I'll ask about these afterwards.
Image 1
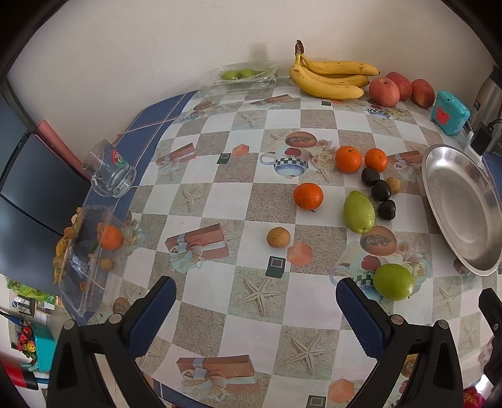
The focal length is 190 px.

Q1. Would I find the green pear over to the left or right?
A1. right

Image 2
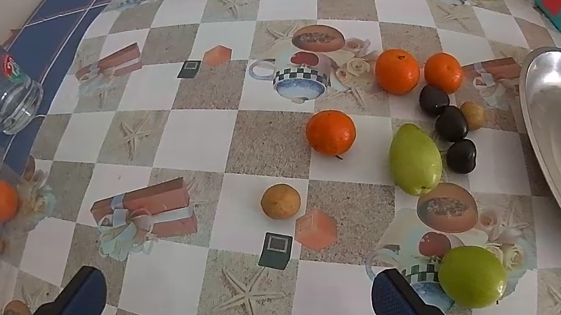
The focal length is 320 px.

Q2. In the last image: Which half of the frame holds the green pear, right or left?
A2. right

